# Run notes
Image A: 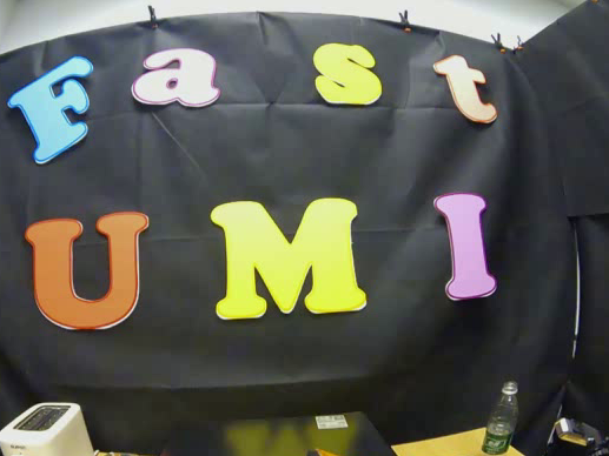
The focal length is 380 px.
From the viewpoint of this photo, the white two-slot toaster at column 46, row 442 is thirty-eight centimetres away.
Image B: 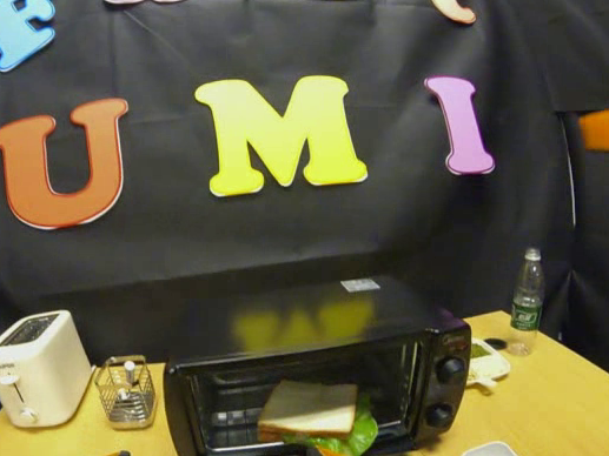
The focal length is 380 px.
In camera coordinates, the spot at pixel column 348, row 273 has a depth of seventy-five centimetres.
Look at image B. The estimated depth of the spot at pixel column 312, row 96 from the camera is seventy-four centimetres.
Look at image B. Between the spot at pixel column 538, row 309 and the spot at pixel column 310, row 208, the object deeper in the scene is the spot at pixel column 310, row 208.
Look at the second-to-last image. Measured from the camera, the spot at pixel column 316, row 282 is seventy-eight centimetres away.
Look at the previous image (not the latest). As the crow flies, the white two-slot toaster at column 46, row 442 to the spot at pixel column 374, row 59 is one hundred twenty centimetres.
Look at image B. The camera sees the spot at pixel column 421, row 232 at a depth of seventy-nine centimetres.
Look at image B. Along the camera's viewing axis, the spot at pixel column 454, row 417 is thirty-five centimetres out.
